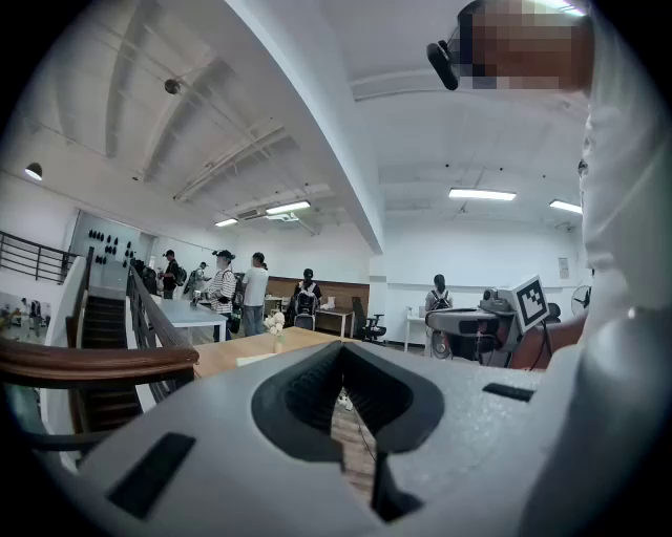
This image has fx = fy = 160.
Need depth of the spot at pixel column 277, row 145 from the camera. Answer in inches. 88.1 in
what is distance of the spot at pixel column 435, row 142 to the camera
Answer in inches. 71.4 in
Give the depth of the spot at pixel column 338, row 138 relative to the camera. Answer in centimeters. 104.8 cm
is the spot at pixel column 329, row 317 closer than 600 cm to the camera yes
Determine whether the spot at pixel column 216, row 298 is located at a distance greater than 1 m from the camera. yes
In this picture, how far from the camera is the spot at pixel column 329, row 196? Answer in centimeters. 336.9 cm
